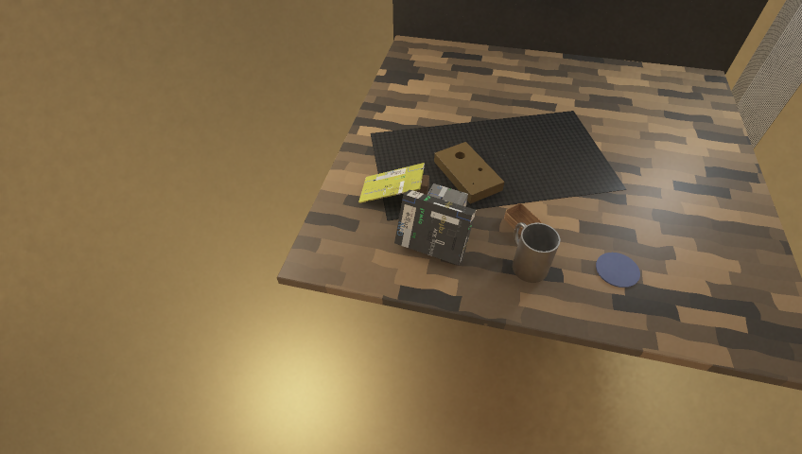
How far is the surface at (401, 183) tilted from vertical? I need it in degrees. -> 66
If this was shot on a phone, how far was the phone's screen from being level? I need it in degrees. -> 40
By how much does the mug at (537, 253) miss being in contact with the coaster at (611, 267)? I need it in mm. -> 110
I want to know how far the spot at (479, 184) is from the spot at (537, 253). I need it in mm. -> 300
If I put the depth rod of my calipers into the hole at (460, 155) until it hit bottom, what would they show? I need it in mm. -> 18
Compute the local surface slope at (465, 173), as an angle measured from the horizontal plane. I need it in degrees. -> 0
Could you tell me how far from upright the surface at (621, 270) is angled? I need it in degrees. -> 90
